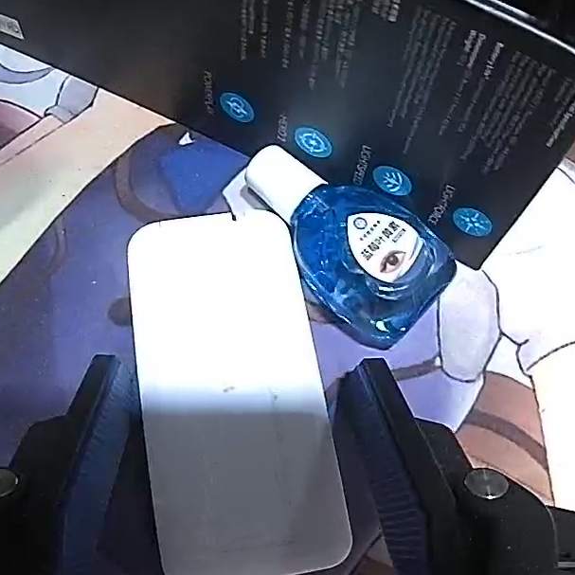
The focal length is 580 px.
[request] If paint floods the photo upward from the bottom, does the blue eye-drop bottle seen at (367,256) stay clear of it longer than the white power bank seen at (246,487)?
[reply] yes
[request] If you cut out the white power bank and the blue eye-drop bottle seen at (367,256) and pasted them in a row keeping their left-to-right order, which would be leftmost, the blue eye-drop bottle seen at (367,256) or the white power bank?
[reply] the white power bank
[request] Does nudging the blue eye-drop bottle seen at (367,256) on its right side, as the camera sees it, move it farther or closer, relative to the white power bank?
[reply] closer
